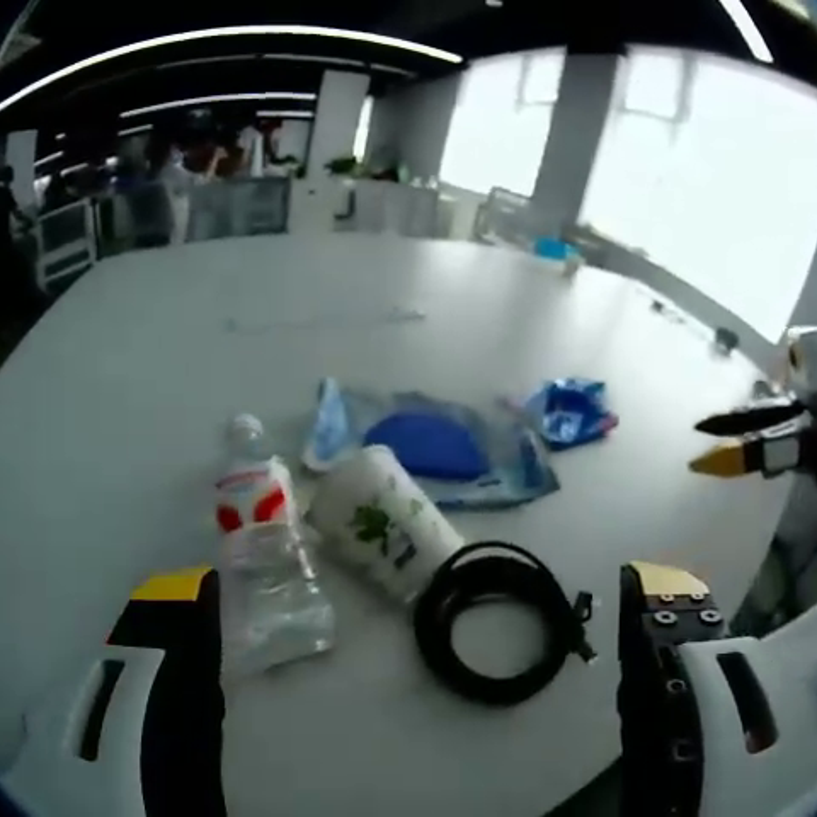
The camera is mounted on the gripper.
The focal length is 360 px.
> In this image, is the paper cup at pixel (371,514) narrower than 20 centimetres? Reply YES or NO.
YES
